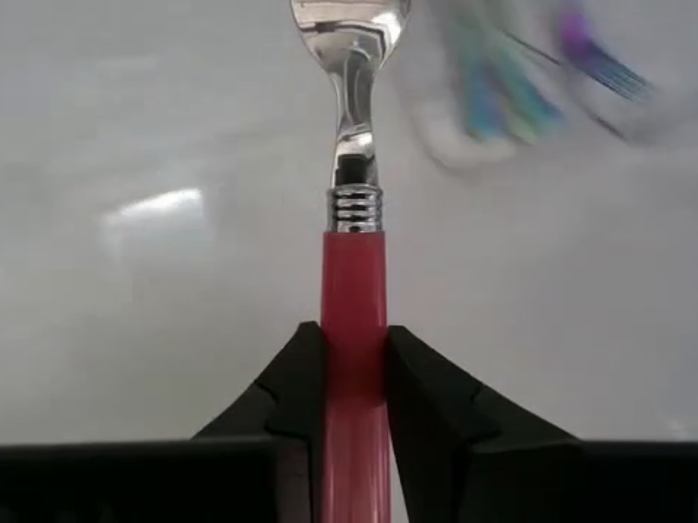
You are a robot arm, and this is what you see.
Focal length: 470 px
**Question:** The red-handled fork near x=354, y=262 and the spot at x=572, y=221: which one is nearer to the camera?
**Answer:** Out of the red-handled fork near x=354, y=262 and the spot at x=572, y=221, closest to the camera is the red-handled fork near x=354, y=262.

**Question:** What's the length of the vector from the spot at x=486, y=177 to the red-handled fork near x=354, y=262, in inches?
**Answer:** The spot at x=486, y=177 and the red-handled fork near x=354, y=262 sit about 8.4 in from each other.

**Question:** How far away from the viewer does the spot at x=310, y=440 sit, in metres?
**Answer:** The camera sees the spot at x=310, y=440 at a depth of 0.060 m.

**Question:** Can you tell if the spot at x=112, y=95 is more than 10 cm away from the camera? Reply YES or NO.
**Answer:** YES

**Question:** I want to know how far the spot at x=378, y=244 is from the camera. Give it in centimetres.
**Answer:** From where the picture was taken, the spot at x=378, y=244 is about 10.3 cm away.

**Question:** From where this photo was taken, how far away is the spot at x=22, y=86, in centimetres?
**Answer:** The depth of the spot at x=22, y=86 is 19.8 cm.

